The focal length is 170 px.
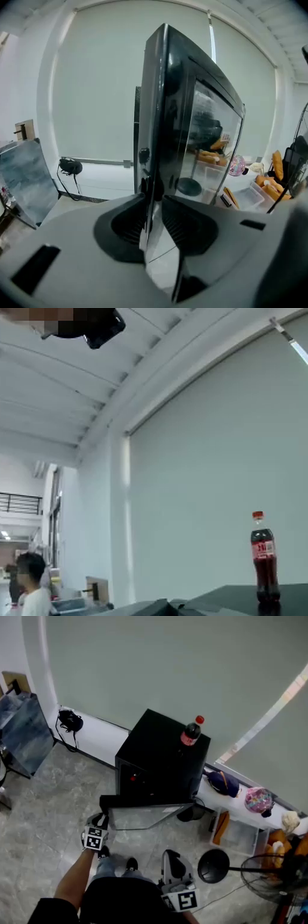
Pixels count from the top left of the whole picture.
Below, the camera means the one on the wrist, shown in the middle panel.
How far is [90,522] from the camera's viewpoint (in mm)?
1864

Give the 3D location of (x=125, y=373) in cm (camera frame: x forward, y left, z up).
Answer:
(180.3, 28.6, 90.6)

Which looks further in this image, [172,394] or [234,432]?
[172,394]

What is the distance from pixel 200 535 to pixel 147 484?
71.8 cm

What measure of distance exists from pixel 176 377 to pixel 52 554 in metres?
5.175

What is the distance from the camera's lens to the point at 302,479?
2.155 feet

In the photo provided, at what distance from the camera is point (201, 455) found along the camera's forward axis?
3.862 ft

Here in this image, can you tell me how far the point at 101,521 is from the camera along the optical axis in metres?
1.634

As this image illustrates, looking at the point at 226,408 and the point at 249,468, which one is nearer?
the point at 249,468

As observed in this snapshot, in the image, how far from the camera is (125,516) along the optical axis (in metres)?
1.617

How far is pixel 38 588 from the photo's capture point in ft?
3.161

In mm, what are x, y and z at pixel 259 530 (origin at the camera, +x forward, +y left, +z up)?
(376, -273, -164)

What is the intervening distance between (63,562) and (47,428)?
2161 millimetres

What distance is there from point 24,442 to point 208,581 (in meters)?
2.865

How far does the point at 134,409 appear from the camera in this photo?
6.087 ft

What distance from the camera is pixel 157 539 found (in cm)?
125.0

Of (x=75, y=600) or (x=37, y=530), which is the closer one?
(x=75, y=600)

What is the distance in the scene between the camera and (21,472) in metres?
5.580

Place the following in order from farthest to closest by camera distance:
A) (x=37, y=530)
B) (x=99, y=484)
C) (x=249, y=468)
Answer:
(x=37, y=530) > (x=99, y=484) > (x=249, y=468)

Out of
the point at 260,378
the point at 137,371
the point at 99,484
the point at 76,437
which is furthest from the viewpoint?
the point at 76,437

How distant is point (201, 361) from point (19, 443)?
8.220 feet

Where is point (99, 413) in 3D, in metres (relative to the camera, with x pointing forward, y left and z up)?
(2.212, 0.670, 0.618)

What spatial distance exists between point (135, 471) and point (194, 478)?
757mm
